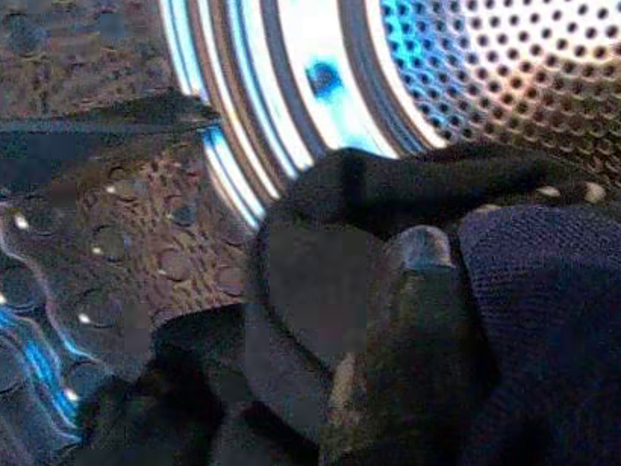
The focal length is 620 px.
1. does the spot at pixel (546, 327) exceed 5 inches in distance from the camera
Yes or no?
no
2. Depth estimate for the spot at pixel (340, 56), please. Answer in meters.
0.460 meters
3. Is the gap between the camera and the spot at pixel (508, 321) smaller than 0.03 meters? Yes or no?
no
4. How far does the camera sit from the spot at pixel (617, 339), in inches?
2.4 inches
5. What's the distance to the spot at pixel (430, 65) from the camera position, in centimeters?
44.6 centimeters
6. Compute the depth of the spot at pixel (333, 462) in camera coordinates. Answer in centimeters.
6.5 centimeters
